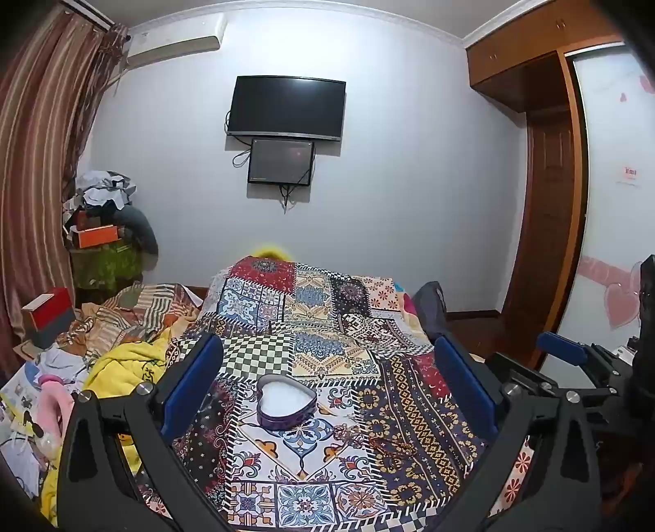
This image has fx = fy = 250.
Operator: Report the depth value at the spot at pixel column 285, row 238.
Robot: 164.9 cm
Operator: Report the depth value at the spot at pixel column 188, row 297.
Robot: 101.2 cm
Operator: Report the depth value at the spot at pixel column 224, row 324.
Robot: 65.1 cm
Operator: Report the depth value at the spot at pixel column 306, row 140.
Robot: 142.6 cm
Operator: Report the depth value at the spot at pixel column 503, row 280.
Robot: 196.7 cm
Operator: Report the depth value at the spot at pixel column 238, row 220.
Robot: 157.4 cm
